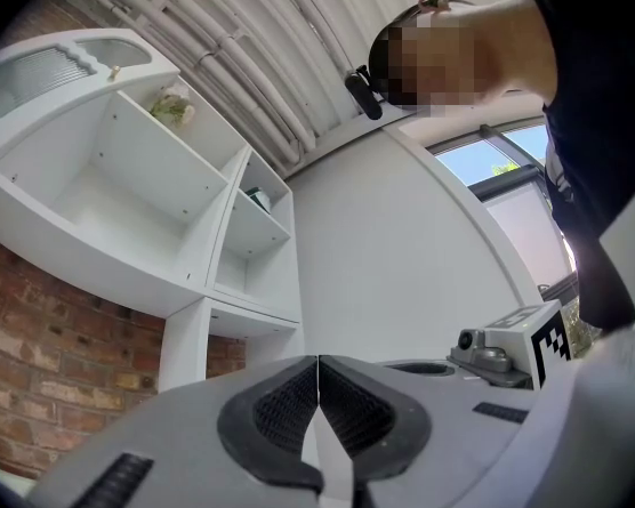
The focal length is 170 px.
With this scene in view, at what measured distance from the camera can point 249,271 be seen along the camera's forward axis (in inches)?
27.82

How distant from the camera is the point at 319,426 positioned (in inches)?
21.26

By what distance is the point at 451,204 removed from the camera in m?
0.760

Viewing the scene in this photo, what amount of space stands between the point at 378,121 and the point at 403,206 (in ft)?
3.475

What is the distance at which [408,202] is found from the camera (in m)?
0.904

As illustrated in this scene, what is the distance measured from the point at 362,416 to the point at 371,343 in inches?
27.70

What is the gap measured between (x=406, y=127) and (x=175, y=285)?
6.297 feet

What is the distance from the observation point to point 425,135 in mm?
1348

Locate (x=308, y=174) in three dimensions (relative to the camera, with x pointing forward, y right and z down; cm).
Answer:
(160.3, -8.2, -77.7)

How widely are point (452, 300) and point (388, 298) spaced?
26.9 cm

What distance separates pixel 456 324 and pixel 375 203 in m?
0.779

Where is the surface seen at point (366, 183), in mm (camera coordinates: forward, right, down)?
(1147, 337, -498)

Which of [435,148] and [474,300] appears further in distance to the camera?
[435,148]

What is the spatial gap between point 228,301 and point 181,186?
38.9cm

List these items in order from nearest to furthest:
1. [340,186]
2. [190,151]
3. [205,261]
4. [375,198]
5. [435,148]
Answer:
[205,261]
[190,151]
[375,198]
[340,186]
[435,148]

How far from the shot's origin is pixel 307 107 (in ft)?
4.507

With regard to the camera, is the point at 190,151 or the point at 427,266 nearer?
the point at 190,151

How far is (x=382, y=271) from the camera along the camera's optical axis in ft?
2.605

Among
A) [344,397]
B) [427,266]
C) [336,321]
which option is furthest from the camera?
[336,321]

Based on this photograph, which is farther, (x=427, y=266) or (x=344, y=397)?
(x=427, y=266)

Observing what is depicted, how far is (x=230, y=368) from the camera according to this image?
0.519 meters

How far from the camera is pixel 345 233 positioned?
40.15 inches

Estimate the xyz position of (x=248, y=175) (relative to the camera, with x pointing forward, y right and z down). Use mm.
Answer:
(739, -318, -369)
